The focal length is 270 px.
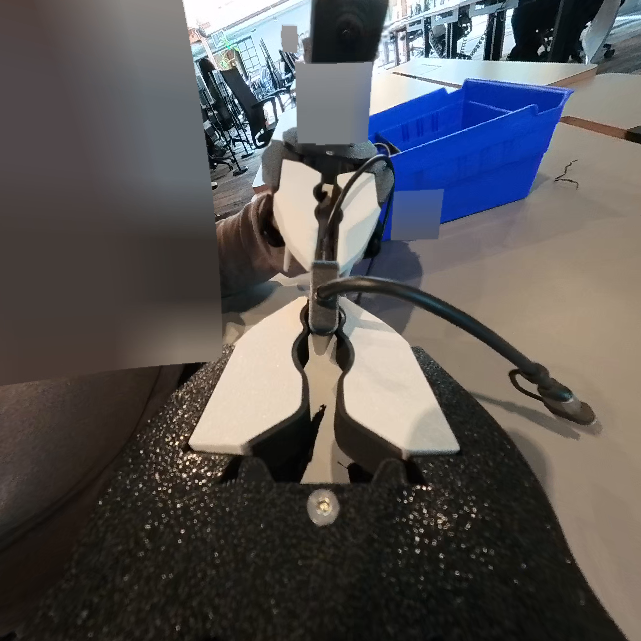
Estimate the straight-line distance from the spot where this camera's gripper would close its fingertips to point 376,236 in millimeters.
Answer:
96

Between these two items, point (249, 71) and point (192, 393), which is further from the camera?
point (249, 71)

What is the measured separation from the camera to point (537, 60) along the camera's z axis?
108.29 inches

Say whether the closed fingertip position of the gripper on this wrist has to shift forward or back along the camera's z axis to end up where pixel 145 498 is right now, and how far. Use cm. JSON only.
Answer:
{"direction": "back", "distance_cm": 9.0}

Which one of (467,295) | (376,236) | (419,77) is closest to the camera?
(376,236)

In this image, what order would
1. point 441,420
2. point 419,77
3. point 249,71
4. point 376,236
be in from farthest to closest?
point 249,71
point 419,77
point 376,236
point 441,420

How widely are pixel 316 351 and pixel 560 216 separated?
341 millimetres

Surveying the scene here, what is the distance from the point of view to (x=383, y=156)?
194 mm

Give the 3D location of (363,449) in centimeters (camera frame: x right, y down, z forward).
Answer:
(1.1, 3.4, 7.0)

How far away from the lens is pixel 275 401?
7.5 centimetres

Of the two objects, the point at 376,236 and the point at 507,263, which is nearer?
the point at 376,236

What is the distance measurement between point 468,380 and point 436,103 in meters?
0.44

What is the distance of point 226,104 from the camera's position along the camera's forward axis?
4.11m

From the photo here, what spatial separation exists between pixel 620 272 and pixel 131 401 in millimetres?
426

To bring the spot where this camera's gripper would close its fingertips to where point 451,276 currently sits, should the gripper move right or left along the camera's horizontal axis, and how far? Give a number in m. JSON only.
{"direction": "right", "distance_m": 0.135}

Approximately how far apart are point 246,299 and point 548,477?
32.9 cm

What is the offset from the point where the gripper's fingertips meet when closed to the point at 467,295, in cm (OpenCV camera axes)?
(13.9, -1.4, 11.1)

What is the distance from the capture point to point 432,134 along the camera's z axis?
43.7cm

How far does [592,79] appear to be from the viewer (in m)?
0.53

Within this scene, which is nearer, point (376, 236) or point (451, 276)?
point (376, 236)

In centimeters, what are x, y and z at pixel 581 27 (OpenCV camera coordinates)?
(221.8, -248.7, 228.3)

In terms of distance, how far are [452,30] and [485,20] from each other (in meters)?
0.43

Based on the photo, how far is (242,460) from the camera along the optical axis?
2.43 inches

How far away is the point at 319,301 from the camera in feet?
0.29

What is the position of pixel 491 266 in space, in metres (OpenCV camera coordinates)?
(0.172, -0.054, 0.271)

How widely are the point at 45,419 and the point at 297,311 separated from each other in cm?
20.5

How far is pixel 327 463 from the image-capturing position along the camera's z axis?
7.50 inches
